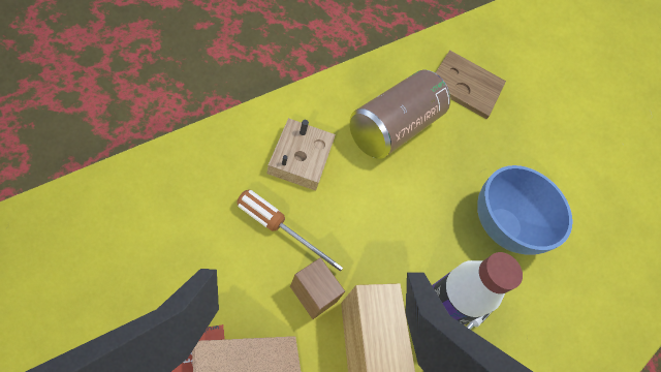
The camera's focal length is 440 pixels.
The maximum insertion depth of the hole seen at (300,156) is 1 cm.
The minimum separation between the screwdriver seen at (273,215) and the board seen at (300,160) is 3 cm.
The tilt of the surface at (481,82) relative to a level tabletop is 0 degrees.
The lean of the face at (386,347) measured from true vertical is 90 degrees.
